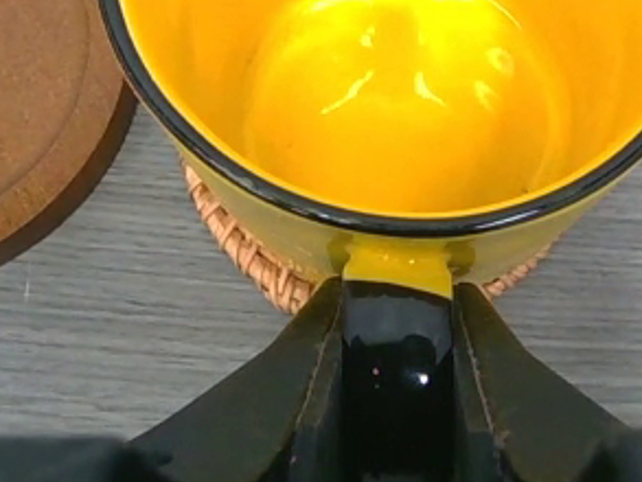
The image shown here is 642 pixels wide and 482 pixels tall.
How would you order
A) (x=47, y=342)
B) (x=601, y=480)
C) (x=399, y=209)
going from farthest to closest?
(x=47, y=342) > (x=399, y=209) > (x=601, y=480)

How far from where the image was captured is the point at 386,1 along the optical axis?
0.164 meters

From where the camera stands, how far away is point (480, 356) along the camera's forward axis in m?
0.103

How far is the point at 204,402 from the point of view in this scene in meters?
0.093

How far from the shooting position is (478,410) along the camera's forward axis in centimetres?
8.7

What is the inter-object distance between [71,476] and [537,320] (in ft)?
0.555

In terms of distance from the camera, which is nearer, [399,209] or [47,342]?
[399,209]

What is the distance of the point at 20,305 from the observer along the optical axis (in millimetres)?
201

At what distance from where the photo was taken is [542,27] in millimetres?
155

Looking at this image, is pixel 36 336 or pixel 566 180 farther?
pixel 36 336

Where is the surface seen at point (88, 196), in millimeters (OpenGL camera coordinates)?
(-54, 11, -208)

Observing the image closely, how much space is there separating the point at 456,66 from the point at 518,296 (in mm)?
59

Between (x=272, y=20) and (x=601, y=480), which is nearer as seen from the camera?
(x=601, y=480)

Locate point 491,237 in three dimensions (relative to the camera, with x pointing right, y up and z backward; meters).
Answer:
(0.022, 0.000, -0.107)

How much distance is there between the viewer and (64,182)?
199 mm

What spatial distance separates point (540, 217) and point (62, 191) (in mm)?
128

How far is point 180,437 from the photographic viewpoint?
0.271 feet

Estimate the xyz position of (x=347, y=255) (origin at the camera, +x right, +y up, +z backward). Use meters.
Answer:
(0.004, -0.002, -0.116)

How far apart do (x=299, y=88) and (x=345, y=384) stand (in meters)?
0.073

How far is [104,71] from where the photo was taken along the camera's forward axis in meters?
0.207

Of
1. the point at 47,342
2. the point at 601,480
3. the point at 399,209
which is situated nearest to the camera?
the point at 601,480

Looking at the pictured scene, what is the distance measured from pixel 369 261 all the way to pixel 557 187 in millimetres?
27
